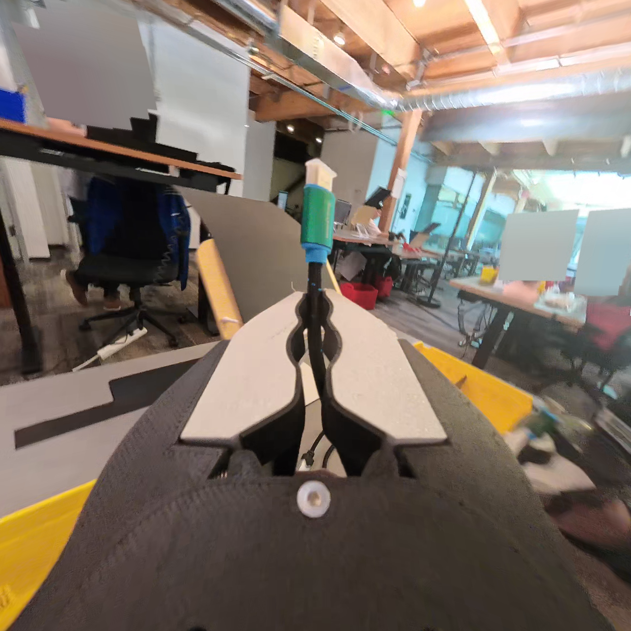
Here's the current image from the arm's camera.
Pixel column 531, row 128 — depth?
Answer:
3426 mm
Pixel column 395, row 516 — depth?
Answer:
47 mm
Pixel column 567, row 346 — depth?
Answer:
2235 mm
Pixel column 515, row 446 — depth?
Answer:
275 mm
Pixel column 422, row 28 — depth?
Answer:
3468 mm
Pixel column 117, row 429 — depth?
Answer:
460 mm
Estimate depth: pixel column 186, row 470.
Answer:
57 mm
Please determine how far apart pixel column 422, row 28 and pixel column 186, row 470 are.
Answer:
5299 mm
